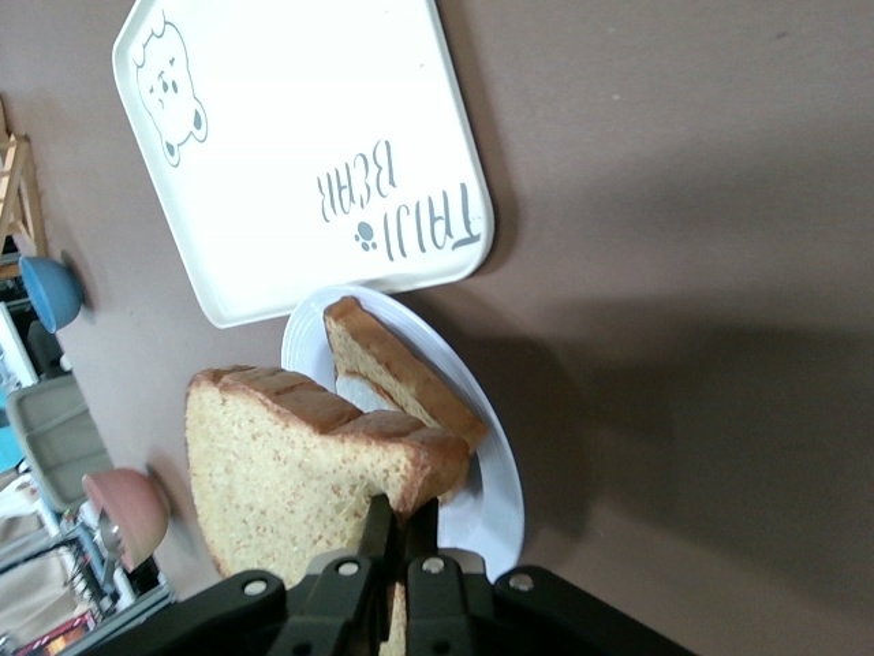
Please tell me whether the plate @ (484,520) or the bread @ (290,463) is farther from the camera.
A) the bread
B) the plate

B)

